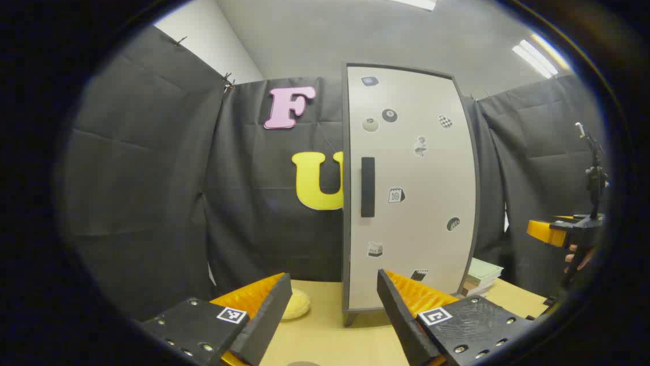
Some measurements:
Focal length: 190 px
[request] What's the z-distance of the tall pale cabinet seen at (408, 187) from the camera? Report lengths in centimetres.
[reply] 42.2 cm
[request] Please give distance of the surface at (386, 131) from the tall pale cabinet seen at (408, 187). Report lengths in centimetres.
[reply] 17.0 cm
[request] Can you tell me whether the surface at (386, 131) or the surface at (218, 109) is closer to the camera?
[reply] the surface at (386, 131)
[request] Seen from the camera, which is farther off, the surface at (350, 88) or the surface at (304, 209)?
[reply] the surface at (304, 209)
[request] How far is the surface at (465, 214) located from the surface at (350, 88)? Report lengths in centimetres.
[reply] 52.6 cm
